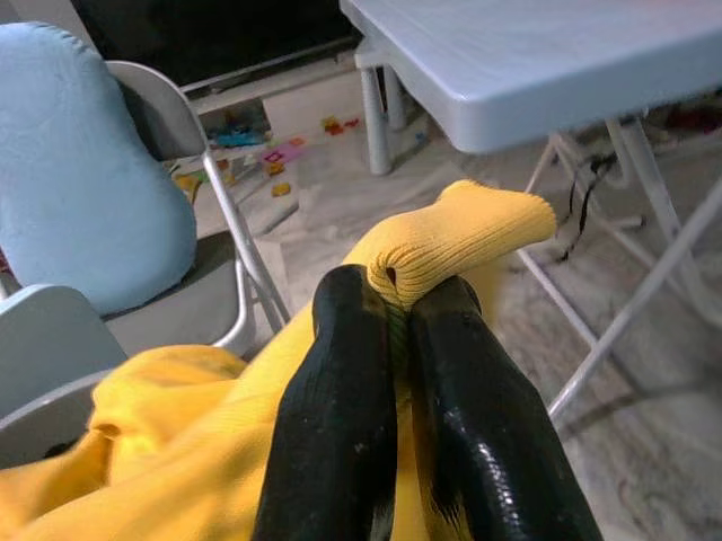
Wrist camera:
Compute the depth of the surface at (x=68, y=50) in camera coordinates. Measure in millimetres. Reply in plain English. The surface at (x=68, y=50) sits 665 millimetres from the camera.
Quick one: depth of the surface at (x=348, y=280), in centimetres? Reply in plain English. Relative to the camera, the surface at (x=348, y=280) sits at a depth of 8.0 centimetres.
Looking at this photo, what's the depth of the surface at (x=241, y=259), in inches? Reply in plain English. The z-distance from the camera to the surface at (x=241, y=259) is 31.1 inches.
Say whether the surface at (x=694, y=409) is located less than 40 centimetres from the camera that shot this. no
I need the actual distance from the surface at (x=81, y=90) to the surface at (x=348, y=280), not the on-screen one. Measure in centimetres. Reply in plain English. The direct distance between the surface at (x=81, y=90) and the surface at (x=348, y=280) works out to 78.4 centimetres.
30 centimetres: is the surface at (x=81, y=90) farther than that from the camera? yes
